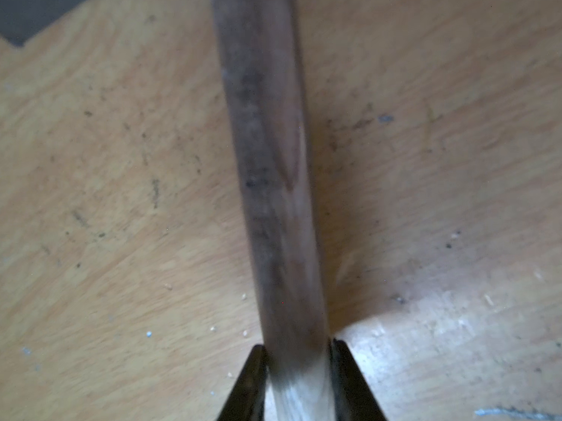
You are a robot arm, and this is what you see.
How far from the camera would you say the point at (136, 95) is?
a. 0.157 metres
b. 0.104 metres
b. 0.104 metres
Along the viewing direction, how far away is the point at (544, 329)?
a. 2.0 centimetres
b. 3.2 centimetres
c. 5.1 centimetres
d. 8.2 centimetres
d. 8.2 centimetres
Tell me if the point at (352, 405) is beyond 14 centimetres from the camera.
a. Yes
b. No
b. No
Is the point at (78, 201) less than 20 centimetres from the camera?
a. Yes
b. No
a. Yes
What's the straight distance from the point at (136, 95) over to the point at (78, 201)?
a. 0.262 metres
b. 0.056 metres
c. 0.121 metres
b. 0.056 metres
